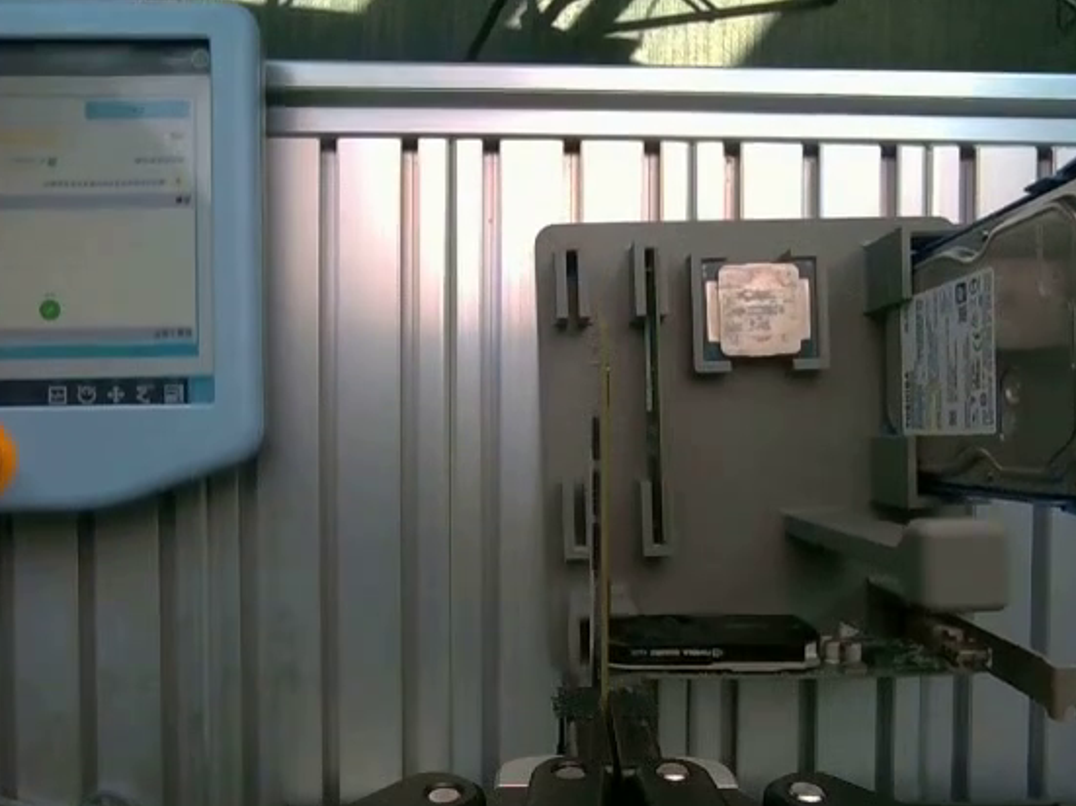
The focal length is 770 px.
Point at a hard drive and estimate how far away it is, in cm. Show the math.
Pixel: (1028, 397)
Edge pixels: (1005, 209), (1032, 496)
Apparent size = √((1032 − 1005)² + (496 − 209)²) = 288 px
Physical size ≈ 10.5 cm
Distance from the camera = focal length × physical size ÷ apparent size = 770 × 10.5 ÷ 288 = 28.1 cm
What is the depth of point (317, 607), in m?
0.376
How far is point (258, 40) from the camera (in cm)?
34.6
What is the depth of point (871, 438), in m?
0.374
